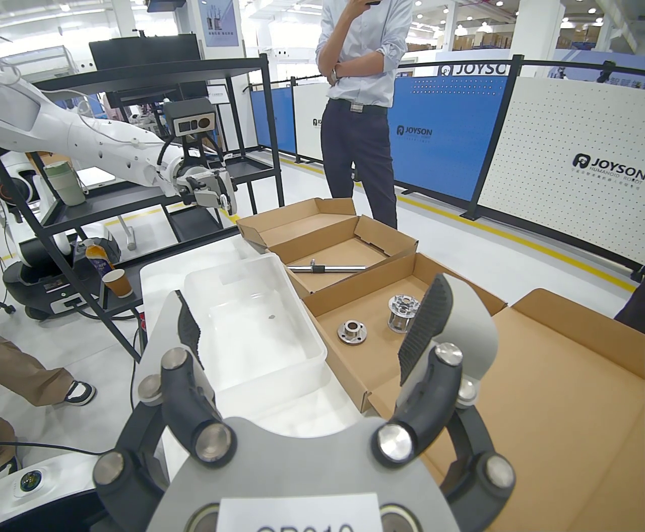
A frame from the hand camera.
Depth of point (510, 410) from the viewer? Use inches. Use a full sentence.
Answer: Looking through the camera, point (510, 410) is about 11.5in away.
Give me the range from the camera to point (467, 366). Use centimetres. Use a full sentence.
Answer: Point (467, 366) is at a depth of 7.7cm.
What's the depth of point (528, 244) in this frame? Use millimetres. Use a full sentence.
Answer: The range from the camera to point (528, 244) is 1695mm.
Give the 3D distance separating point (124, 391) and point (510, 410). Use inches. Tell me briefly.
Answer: Straight-line distance, point (124, 391) to point (510, 410): 51.1in.
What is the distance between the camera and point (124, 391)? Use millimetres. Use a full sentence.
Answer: The range from the camera to point (124, 391) is 975mm.
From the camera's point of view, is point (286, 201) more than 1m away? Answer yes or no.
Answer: Yes.
